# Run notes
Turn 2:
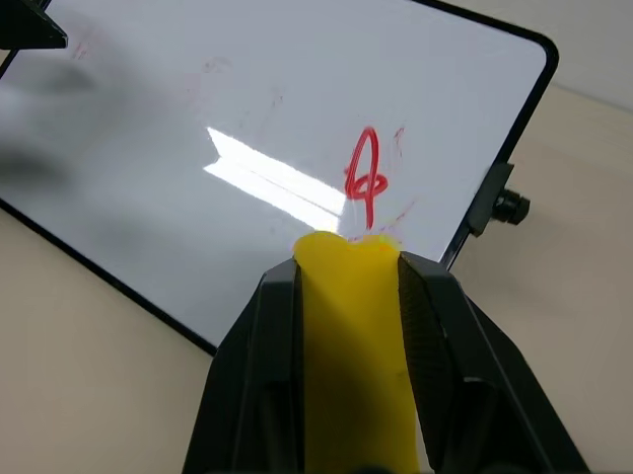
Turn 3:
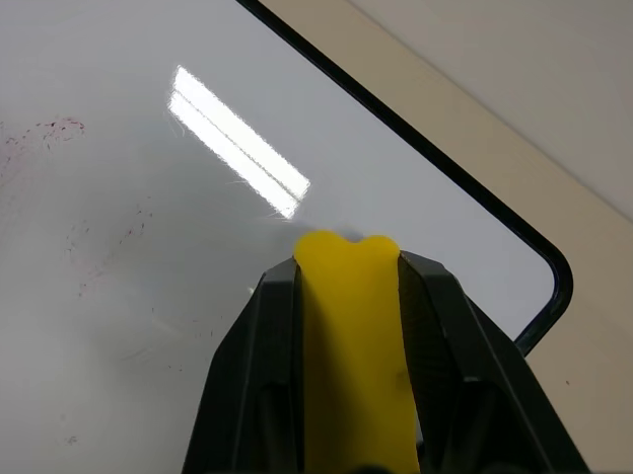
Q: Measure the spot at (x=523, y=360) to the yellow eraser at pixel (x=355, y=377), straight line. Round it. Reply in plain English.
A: Straight-line distance, the spot at (x=523, y=360) to the yellow eraser at pixel (x=355, y=377): 0.04 meters.
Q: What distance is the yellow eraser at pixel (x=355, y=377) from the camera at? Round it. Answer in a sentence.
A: The yellow eraser at pixel (x=355, y=377) has a depth from the camera of 0.09 meters.
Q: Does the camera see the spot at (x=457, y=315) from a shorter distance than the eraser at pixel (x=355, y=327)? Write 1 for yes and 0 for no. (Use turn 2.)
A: 1
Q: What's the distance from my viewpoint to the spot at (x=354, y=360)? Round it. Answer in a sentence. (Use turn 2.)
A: Measured from the camera, the spot at (x=354, y=360) is 0.09 meters away.
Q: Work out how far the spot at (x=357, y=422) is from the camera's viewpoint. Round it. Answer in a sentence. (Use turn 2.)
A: Relative to the camera, the spot at (x=357, y=422) sits at a depth of 0.09 meters.
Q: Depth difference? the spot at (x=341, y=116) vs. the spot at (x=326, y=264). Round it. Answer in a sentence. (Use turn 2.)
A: The distance from the camera to the spot at (x=341, y=116) minus the distance to the spot at (x=326, y=264) comes out to 0.06 meters.
